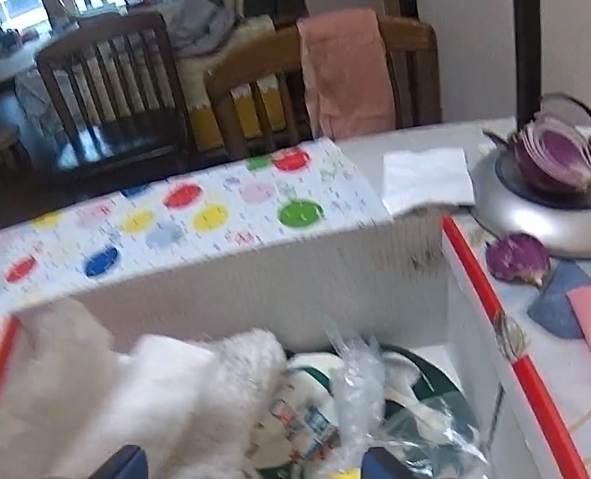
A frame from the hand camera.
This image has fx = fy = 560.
What's the distance to the surface at (416, 264) from the camera position?
~0.324 m
Estimate the true distance between the surface at (433, 373) and the surface at (7, 111).
~3.636 m
Need depth of the surface at (464, 251) from the camera.
~0.281 m
